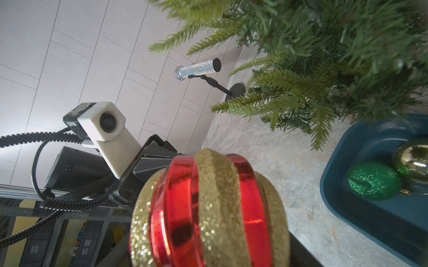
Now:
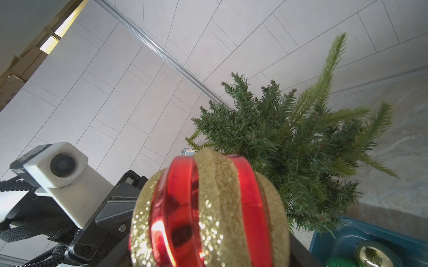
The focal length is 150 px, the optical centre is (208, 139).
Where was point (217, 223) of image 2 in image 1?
moved
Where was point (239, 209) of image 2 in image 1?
moved
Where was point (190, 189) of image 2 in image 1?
moved
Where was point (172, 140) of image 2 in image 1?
[163, 59]
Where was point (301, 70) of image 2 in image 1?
out of view
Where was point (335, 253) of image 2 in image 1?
[357, 160]
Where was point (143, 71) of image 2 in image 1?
out of view
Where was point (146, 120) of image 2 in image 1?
[124, 31]
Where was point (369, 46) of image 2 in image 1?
out of view
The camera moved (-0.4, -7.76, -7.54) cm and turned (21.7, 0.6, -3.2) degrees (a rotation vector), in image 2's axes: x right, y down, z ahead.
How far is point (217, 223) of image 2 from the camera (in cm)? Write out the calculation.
In image 1: it moved, so can't triangulate
Depth by eye ≈ 6.4 cm
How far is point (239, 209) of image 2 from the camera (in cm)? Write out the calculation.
In image 1: it moved, so can't triangulate
Depth by eye ≈ 6.8 cm
